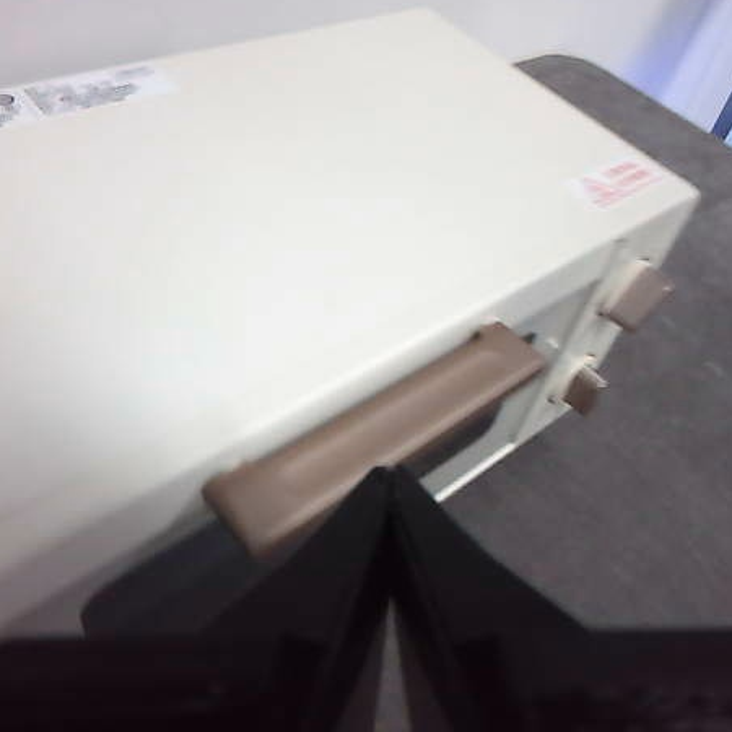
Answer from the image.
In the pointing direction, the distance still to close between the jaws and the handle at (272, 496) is 86 mm.
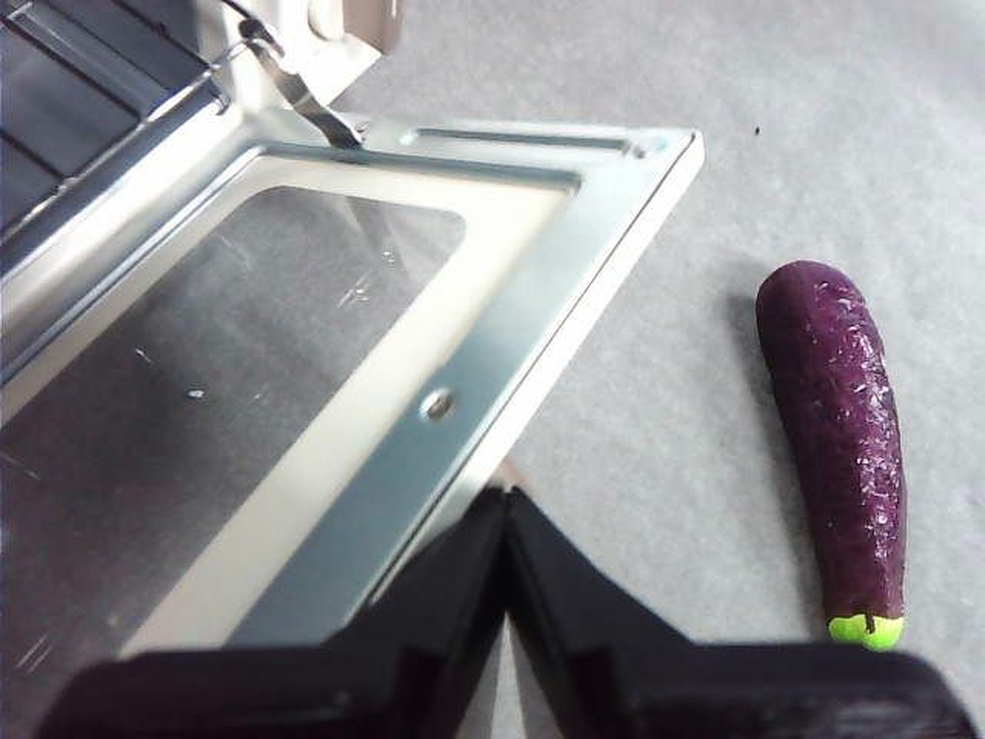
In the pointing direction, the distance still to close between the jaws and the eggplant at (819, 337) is 161 mm.
